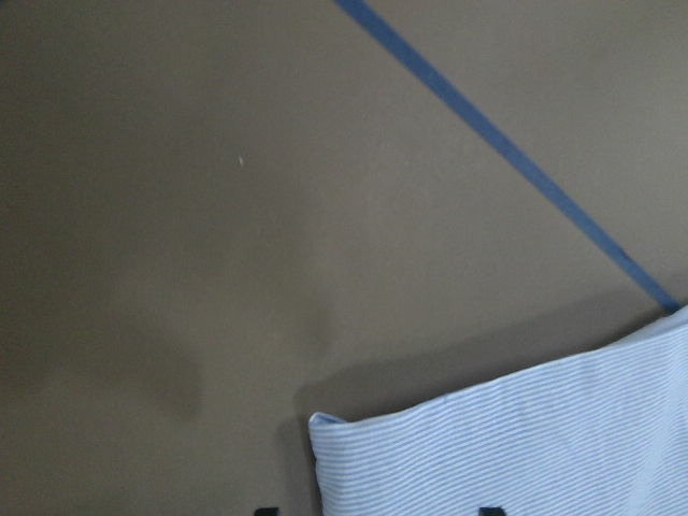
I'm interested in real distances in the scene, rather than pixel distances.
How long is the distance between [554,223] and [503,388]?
3.49 inches

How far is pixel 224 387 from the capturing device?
18.8 centimetres

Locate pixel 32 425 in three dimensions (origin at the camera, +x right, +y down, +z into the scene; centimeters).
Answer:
(-10.1, 5.3, 16.2)

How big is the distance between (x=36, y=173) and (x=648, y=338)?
0.306 meters

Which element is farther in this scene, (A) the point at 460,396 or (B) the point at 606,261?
(B) the point at 606,261

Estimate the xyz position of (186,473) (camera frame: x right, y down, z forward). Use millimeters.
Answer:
(-58, 78, 183)

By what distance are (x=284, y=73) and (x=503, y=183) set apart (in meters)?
0.116

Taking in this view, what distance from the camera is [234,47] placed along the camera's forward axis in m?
0.186

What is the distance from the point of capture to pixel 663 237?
11.69 inches

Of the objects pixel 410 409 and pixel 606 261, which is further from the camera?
pixel 606 261

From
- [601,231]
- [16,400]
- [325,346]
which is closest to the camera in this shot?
[16,400]

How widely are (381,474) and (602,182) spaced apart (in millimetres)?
192

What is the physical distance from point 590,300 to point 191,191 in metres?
0.215

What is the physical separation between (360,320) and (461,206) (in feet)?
0.236

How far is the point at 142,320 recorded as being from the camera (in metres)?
0.175

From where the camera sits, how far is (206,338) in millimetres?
185

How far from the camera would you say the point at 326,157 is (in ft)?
0.666

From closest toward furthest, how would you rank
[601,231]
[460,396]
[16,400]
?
1. [16,400]
2. [460,396]
3. [601,231]

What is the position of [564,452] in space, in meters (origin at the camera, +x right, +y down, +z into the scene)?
(0.113, 0.098, 0.256)

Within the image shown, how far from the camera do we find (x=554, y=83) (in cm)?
25.5

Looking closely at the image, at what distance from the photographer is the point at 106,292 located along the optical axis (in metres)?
0.170

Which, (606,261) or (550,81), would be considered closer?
(550,81)

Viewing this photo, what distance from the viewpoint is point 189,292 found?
0.182 m
